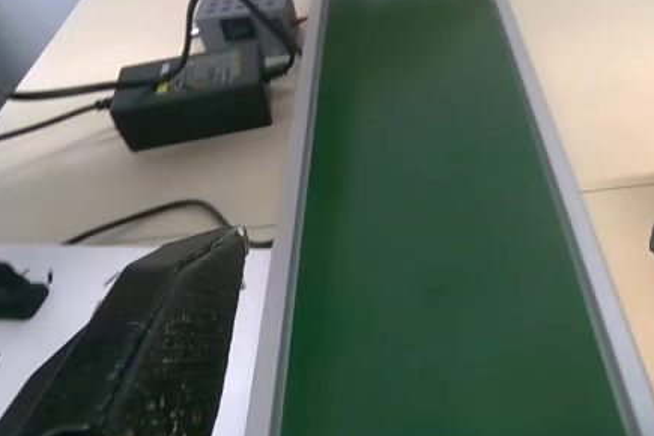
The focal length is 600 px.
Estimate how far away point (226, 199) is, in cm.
32.1
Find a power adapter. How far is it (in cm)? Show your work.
Location: (217, 96)
Opposite edges: (110, 113), (263, 82)
Size in the image = √((263 - 110)² + (113 - 82)²) = 156 px
Actual size ≈ 9.1 cm
Distance = focal length · actual size / size in the image = 600 · 9.1 / 156 = 35.0 cm
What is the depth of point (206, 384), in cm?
8.2
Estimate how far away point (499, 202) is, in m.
0.18
